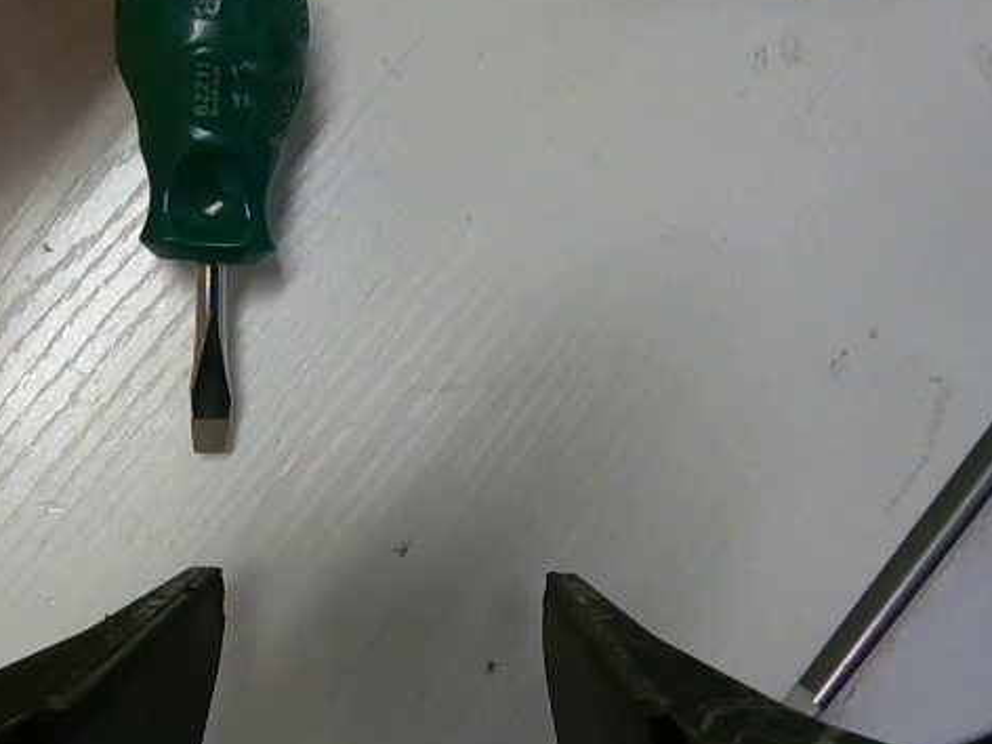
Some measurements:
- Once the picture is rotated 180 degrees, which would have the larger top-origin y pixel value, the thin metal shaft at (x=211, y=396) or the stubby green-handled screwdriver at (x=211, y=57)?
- the stubby green-handled screwdriver
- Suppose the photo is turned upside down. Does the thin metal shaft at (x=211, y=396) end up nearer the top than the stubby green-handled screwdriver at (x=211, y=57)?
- yes
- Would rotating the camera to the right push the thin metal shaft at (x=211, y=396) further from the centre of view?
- yes
